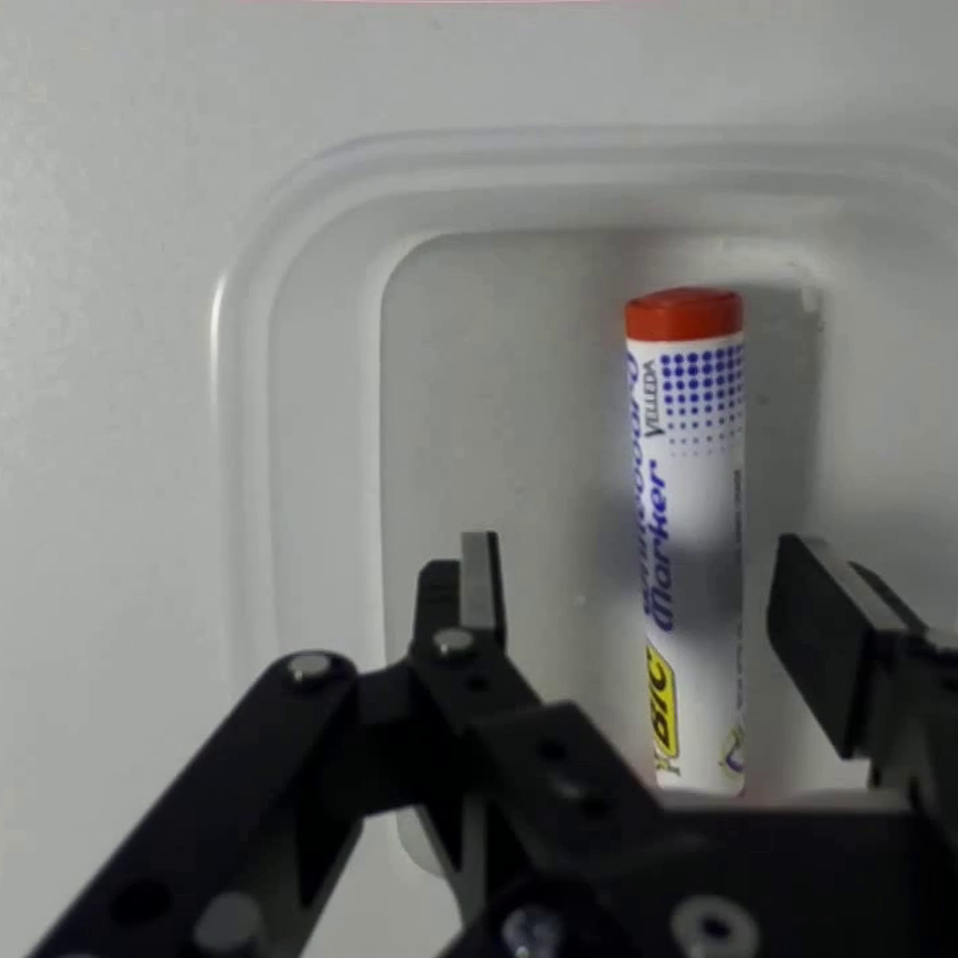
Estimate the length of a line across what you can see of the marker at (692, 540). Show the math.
Actual span ~ 1.9 cm
Opposite edges: (638, 542), (743, 539)
Span in the image = sqrt((743 - 638)**2 + (542 - 539)**2) = 105 px
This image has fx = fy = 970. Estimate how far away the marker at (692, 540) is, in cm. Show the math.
Distance = focal length * actual span / span in the image = 970 * 1.9 / 105 = 17.6 cm
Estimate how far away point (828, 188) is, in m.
0.17
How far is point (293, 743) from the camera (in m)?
0.10
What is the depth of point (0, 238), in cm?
18.3
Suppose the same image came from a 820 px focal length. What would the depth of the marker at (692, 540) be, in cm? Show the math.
Distance = focal length * actual span / span in the image = 820 * 1.9 / 105 = 14.8 cm
